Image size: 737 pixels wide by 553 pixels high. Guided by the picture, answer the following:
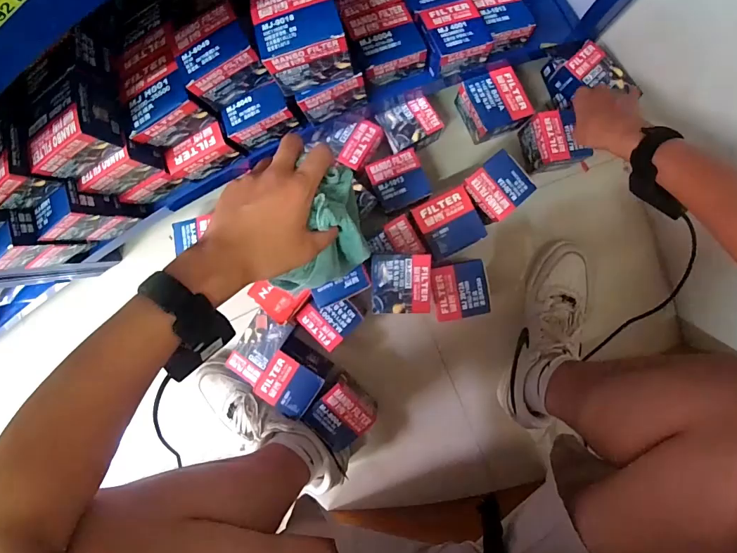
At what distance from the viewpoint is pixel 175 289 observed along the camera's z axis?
29.1 centimetres

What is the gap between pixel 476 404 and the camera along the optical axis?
2.158 feet

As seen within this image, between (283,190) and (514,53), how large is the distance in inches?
16.09

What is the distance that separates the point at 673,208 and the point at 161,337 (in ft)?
1.504

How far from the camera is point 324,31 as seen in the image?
34.6 centimetres

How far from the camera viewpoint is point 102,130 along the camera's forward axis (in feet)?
1.362

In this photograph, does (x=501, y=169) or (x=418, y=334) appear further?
(x=418, y=334)

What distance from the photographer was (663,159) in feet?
1.016

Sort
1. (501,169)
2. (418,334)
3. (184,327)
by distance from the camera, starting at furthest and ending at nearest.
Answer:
(418,334) > (501,169) > (184,327)

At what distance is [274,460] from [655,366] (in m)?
0.434

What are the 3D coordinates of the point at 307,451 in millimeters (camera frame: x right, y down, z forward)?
(-89, 243, 569)

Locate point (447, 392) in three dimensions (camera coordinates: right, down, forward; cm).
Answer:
(12.5, 18.4, 66.2)

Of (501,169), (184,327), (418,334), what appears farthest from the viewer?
(418,334)

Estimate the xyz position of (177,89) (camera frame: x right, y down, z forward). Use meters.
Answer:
(-0.208, -0.198, 0.398)

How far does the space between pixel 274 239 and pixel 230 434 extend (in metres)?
0.400

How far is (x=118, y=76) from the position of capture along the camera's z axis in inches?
15.95

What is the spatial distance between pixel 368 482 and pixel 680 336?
23.91 inches

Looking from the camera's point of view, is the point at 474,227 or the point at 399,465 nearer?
the point at 474,227

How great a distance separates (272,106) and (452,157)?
0.981 feet

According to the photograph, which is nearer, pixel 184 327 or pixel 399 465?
pixel 184 327

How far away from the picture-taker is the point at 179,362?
32.2 centimetres

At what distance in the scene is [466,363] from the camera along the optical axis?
659 mm

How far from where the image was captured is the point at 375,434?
0.673 m
